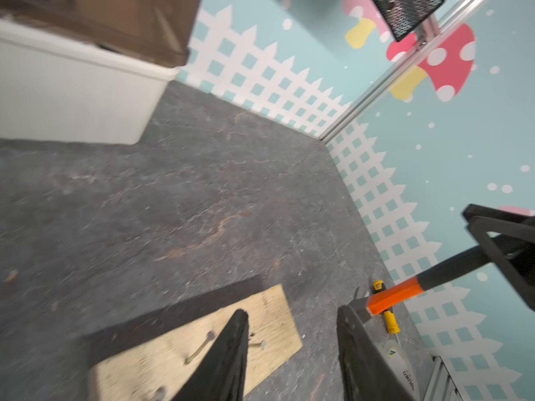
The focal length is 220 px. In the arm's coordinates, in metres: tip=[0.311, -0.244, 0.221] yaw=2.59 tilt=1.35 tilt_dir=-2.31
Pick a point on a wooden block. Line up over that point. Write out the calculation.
Wooden block: pixel (127, 378)
Spot straight below the gripper: (159, 382)
Offset right in the image ~ -0.024 m
Offset up in the image ~ 0.001 m
Image right, in the arm's axes = (cos(yaw), sin(yaw)) = (cos(2.59), sin(2.59)) = (-0.852, 0.524)
Image up, in the arm's axes = (-sin(yaw), cos(yaw)) = (-0.524, -0.852)
Move = offset right * image right + offset up * image up = -0.024 * (-0.852, 0.524) + 0.001 * (-0.524, -0.852) = (0.020, -0.013) m
New position = tip + move = (0.311, -0.244) + (0.020, -0.013) = (0.331, -0.257) m
Length of the move = sqrt(0.020**2 + (-0.013)**2) = 0.024 m
Lined up before moving (within 0.02 m)? 0.024 >= 0.02, so no
